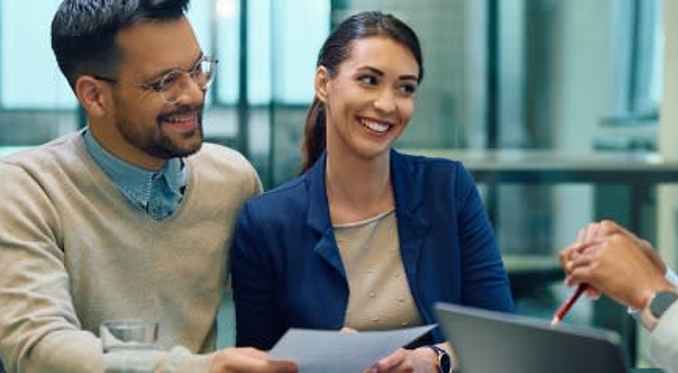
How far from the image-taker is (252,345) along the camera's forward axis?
2185 millimetres

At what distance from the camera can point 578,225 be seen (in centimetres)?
451

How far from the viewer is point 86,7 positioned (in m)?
2.10

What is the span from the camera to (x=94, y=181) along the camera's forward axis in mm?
2038

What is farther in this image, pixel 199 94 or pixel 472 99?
pixel 472 99

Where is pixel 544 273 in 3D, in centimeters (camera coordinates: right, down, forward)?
(68, 29, 437)

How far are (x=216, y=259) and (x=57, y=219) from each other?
0.27 meters

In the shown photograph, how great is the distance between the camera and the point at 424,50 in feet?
14.5

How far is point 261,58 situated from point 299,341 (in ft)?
9.31

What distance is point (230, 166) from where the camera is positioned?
2.23m

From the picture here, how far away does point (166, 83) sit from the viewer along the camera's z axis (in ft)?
6.83

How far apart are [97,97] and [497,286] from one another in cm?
72

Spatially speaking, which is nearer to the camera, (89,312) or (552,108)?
(89,312)

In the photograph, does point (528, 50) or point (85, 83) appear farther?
point (528, 50)

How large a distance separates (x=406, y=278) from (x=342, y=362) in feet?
1.52

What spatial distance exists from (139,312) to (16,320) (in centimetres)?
25

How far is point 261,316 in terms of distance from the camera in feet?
7.09

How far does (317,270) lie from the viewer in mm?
2145

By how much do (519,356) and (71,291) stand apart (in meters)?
0.93

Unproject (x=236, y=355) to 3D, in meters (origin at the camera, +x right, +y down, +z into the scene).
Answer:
(-0.13, 0.21, 1.68)

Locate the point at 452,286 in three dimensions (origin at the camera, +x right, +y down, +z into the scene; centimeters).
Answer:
(19, 17, 220)
